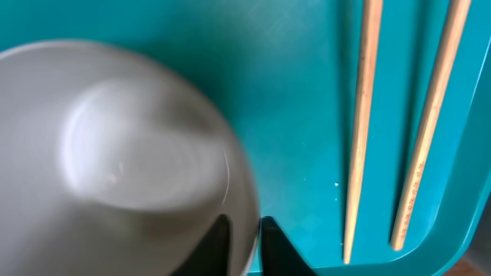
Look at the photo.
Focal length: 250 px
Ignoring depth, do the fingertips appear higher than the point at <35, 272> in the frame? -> yep
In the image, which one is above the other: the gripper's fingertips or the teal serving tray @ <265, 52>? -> the teal serving tray @ <265, 52>
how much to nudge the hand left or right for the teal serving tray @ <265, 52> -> right: 0.010 meters
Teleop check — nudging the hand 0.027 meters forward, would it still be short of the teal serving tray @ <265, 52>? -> yep
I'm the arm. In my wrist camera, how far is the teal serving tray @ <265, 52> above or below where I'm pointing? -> up: 0.056 meters
